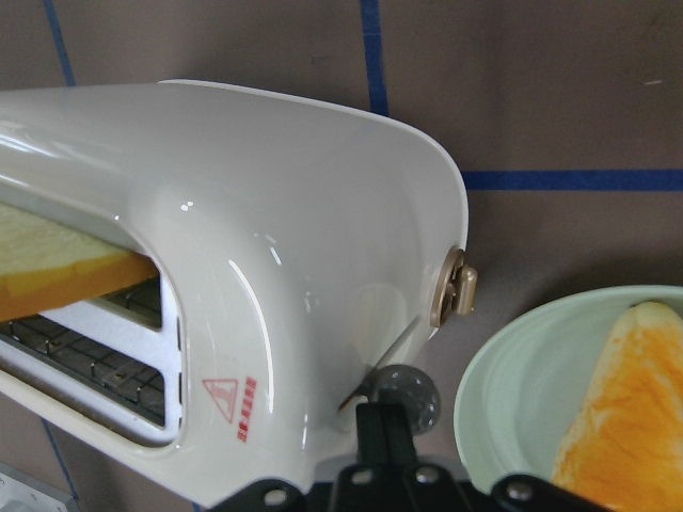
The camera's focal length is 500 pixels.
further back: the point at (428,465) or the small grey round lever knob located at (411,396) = the small grey round lever knob located at (411,396)
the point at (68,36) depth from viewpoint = 35.0 cm
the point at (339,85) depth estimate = 27.2 cm
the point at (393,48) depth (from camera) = 25.2 cm
